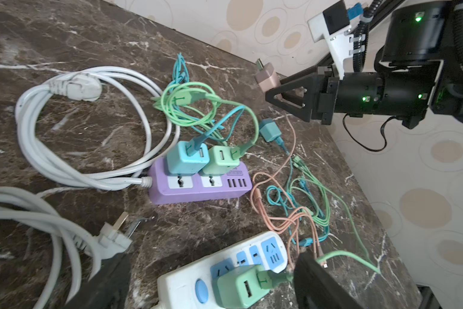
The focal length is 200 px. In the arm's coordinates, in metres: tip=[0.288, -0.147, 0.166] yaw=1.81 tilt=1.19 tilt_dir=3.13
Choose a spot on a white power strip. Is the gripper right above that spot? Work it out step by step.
White power strip: pixel (186, 296)
Where the gripper would land: (126, 293)
Offset right in the image ≈ 0.053 m
Offset up in the image ≈ -0.003 m
Image right, in the arm's axes = (cos(yaw), sin(yaw)) = (cos(1.81), sin(1.81)) = (-0.237, 0.972)
Image up, in the arm's axes = (-sin(yaw), cos(yaw)) = (-0.972, -0.237)
Move = offset right · image right + offset up · image up = 0.053 · (-0.237, 0.972) + (-0.003) · (-0.972, -0.237) = (-0.010, 0.052) m
Goal = tip + move = (0.288, -0.147) + (-0.010, 0.052) = (0.278, -0.095) m
Distance to move = √((-0.010)² + 0.052²) = 0.053 m
Lined up (within 0.02 m)? 0.053 ≥ 0.02, so no
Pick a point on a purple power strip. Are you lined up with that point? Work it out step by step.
Purple power strip: pixel (234, 187)
Where the gripper would land: (126, 293)
Offset right in the image ≈ 0.120 m
Offset up in the image ≈ 0.126 m
Image right, in the arm's axes = (cos(yaw), sin(yaw)) = (cos(1.81), sin(1.81)) = (-0.237, 0.972)
Image up, in the arm's axes = (-sin(yaw), cos(yaw)) = (-0.972, -0.237)
Move = offset right · image right + offset up · image up = 0.120 · (-0.237, 0.972) + 0.126 · (-0.972, -0.237) = (-0.151, 0.087) m
Goal = tip + move = (0.288, -0.147) + (-0.151, 0.087) = (0.137, -0.060) m
Distance to move = √((-0.151)² + 0.087²) = 0.174 m
Lined up (within 0.02 m)? 0.174 ≥ 0.02, so no
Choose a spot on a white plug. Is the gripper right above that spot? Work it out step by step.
White plug: pixel (82, 87)
Where the gripper would land: (126, 293)
Offset right in the image ≈ -0.107 m
Offset up in the image ≈ 0.192 m
Image right, in the arm's axes = (cos(yaw), sin(yaw)) = (cos(1.81), sin(1.81)) = (-0.237, 0.972)
Image up, in the arm's axes = (-sin(yaw), cos(yaw)) = (-0.972, -0.237)
Move = offset right · image right + offset up · image up = -0.107 · (-0.237, 0.972) + 0.192 · (-0.972, -0.237) = (-0.161, -0.150) m
Goal = tip + move = (0.288, -0.147) + (-0.161, -0.150) = (0.127, -0.297) m
Distance to move = √((-0.161)² + (-0.150)²) = 0.220 m
Lined up (within 0.02 m)? 0.220 ≥ 0.02, so no
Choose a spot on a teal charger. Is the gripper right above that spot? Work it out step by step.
Teal charger: pixel (184, 164)
Where the gripper would land: (126, 293)
Offset right in the image ≈ 0.021 m
Offset up in the image ≈ 0.110 m
Image right, in the arm's axes = (cos(yaw), sin(yaw)) = (cos(1.81), sin(1.81)) = (-0.237, 0.972)
Image up, in the arm's axes = (-sin(yaw), cos(yaw)) = (-0.972, -0.237)
Move = offset right · image right + offset up · image up = 0.021 · (-0.237, 0.972) + 0.110 · (-0.972, -0.237) = (-0.112, -0.006) m
Goal = tip + move = (0.288, -0.147) + (-0.112, -0.006) = (0.176, -0.153) m
Distance to move = √((-0.112)² + (-0.006)²) = 0.112 m
Lined up (within 0.02 m)? 0.112 ≥ 0.02, so no
